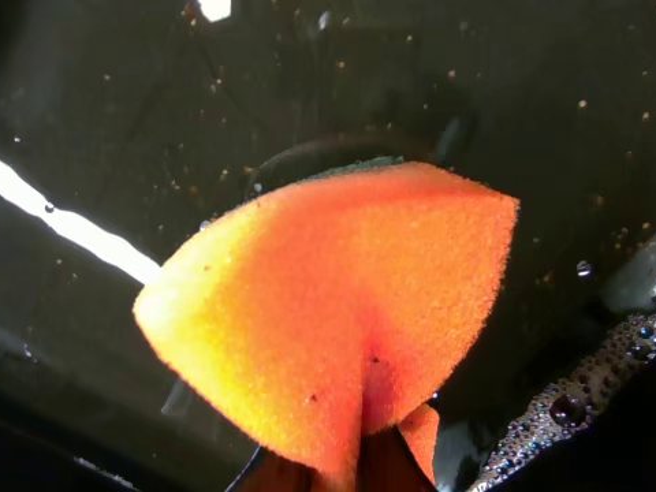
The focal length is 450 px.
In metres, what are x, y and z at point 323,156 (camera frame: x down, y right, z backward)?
(-0.020, -0.001, -0.099)

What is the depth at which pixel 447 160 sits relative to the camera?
0.098 metres

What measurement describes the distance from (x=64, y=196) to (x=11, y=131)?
0.057ft

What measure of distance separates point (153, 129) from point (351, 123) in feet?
0.144

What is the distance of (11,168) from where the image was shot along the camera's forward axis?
0.338ft

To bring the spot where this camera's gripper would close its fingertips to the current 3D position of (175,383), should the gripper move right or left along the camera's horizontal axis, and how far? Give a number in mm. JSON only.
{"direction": "left", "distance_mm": 43}

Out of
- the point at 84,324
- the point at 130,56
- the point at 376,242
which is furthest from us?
the point at 84,324

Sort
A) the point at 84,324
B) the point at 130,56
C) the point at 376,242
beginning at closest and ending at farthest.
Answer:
the point at 376,242, the point at 130,56, the point at 84,324

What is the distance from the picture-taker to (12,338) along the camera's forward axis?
0.119 meters

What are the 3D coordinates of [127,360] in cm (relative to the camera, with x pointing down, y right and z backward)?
(3.1, -5.4, -12.0)

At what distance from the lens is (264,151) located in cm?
10.0

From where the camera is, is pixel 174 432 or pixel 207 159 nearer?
pixel 207 159

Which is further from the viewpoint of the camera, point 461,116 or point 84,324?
point 84,324

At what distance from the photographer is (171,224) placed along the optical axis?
0.106 meters

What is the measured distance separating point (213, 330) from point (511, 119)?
7.5cm

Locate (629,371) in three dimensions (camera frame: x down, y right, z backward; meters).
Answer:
(0.031, 0.075, -0.108)

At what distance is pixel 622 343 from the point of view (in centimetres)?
10.9

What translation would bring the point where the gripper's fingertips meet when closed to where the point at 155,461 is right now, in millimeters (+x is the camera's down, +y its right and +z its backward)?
(30, -53, -37)

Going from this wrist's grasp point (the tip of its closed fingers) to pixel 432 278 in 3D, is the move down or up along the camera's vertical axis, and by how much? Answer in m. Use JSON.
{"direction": "up", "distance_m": 0.029}

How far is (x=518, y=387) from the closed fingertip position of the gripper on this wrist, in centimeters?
5.4

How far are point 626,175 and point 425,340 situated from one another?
6.4cm

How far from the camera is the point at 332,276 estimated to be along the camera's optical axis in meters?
0.066

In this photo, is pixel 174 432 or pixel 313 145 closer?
pixel 313 145

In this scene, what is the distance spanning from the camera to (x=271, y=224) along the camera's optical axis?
64 millimetres

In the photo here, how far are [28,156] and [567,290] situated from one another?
0.131m

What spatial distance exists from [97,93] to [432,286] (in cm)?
8.1

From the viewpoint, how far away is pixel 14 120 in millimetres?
99
